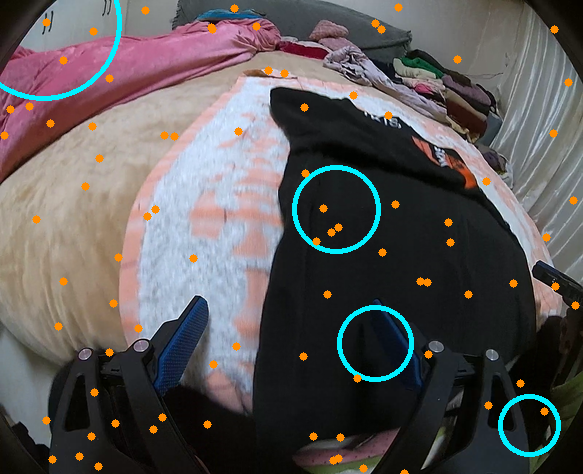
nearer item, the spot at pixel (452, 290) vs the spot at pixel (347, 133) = The spot at pixel (452, 290)
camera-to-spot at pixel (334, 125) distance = 247 mm
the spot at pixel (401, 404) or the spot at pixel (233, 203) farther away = The spot at pixel (233, 203)
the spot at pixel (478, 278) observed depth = 168 mm
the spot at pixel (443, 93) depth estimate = 1193 mm
